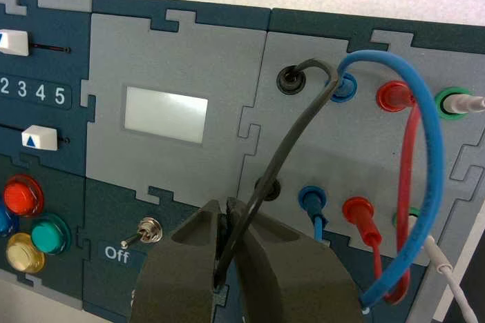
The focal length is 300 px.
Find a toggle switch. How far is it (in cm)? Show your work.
Location: (7, 40)
Endpoints: (7, 53), (10, 29)
Apparent span = √((10 - 7)² + (53 - 29)²) = 24 px
True span ≈ 1.4 cm
Distance from the camera = focal length · true span / apparent span = 300 · 1.4 / 24 = 17.5 cm
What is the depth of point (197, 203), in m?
0.174
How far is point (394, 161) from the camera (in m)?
0.139
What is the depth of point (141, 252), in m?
0.194
